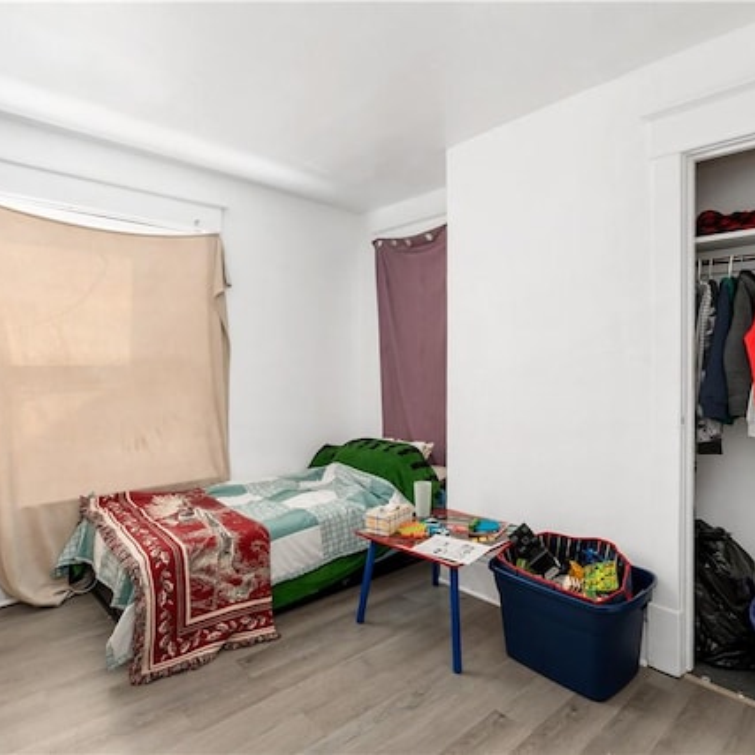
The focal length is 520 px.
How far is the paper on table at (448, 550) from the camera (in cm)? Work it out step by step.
Edge pixels: (411, 550), (494, 547)
Physical size ≈ 35.6 cm
Size in pixels = √((494 - 411)² + (550 - 547)²) = 83 px
Depth = focal length · physical size / size in pixels = 520 · 35.6 / 83 = 223.0 cm
